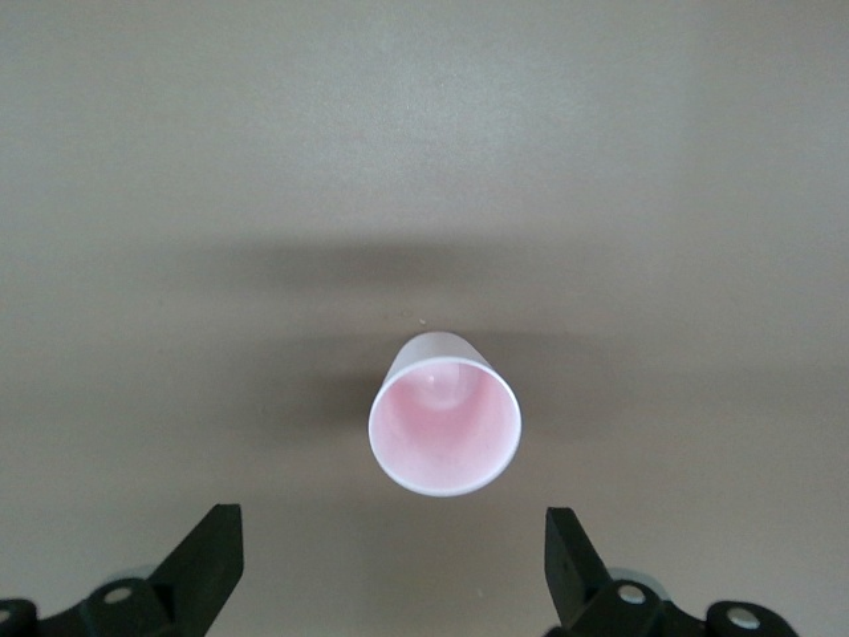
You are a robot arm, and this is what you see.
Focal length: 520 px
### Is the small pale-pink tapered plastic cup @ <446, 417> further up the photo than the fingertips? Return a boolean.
True

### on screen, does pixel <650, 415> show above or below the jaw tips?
Above

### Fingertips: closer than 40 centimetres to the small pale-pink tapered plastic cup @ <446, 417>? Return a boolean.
True

